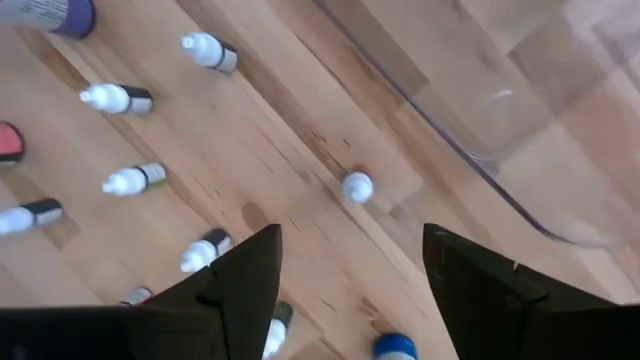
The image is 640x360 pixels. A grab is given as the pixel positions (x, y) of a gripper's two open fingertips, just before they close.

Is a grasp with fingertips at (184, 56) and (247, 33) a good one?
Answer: Yes

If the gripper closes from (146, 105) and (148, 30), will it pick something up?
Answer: No

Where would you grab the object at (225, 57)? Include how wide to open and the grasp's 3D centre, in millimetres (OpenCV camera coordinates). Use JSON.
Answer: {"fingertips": [[212, 26], [222, 84]], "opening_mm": 35, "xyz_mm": [-68, -79, 204]}

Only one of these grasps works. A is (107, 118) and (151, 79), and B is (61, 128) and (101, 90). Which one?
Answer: A

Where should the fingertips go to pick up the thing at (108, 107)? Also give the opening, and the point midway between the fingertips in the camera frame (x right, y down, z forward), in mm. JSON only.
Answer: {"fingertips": [[128, 69], [131, 129]], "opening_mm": 40, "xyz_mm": [-131, -54, 217]}

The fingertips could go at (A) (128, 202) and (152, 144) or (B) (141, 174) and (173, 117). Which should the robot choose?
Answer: A

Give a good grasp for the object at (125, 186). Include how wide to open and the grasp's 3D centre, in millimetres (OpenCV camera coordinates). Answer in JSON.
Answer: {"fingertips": [[128, 156], [158, 199]], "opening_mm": 36, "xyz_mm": [-127, -2, 226]}

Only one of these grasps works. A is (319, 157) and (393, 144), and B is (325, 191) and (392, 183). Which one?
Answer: B

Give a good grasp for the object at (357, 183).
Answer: [[356, 205], [359, 153]]

